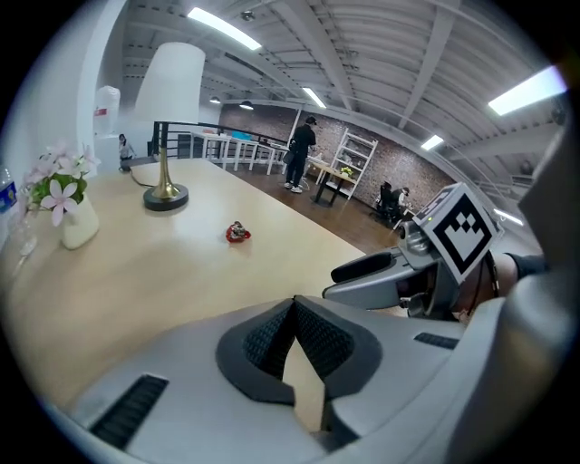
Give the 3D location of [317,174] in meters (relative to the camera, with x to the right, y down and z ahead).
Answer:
(0.953, -1.997, 4.748)

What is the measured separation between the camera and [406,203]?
3.49 m

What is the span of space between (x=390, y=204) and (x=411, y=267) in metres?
3.98

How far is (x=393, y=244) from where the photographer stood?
2529mm

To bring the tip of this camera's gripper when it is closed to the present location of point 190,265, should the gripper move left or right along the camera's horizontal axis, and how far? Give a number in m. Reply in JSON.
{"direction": "left", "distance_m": 0.181}

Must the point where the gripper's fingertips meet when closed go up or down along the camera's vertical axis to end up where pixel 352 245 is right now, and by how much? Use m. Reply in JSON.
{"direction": "down", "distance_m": 0.191}

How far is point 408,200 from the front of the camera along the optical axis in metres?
3.57

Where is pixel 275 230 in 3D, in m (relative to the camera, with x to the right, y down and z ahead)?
(-0.044, 0.005, 0.363)

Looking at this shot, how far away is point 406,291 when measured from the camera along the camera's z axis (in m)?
0.10

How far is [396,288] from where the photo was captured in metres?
0.10

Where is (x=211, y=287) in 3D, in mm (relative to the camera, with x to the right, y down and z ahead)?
(-125, 93, 187)

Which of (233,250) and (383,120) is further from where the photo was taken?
(383,120)

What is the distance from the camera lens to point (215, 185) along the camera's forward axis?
18.28 inches

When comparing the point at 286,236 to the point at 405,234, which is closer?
the point at 405,234

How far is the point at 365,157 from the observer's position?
3579 mm

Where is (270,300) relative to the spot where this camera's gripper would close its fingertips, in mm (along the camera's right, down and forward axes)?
(-42, 63, 95)

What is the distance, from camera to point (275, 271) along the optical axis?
25.7cm

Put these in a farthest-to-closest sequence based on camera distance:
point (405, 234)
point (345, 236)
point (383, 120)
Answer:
point (383, 120) → point (345, 236) → point (405, 234)

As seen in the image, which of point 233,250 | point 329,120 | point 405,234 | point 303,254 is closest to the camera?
point 405,234

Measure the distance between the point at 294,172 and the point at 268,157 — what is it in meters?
2.08

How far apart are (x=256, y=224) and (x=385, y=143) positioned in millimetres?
5030

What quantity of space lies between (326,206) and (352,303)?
2.91 metres

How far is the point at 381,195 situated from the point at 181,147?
5082mm

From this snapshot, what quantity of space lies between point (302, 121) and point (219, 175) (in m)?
5.23

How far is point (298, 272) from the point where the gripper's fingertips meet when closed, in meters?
0.17

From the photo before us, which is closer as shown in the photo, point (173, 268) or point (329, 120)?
point (173, 268)

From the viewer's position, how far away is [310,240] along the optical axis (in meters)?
0.38
